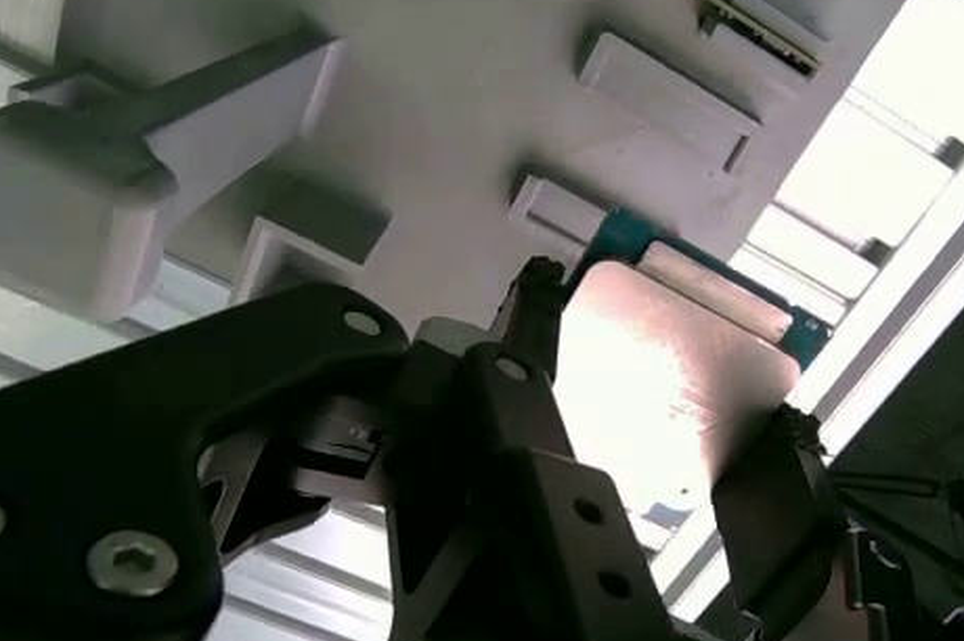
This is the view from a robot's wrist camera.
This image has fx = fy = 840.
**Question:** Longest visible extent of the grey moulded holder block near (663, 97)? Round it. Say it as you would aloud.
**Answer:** five centimetres

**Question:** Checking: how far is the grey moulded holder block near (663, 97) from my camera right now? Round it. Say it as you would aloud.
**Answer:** twenty-five centimetres

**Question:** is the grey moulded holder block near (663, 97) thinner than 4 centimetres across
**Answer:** yes

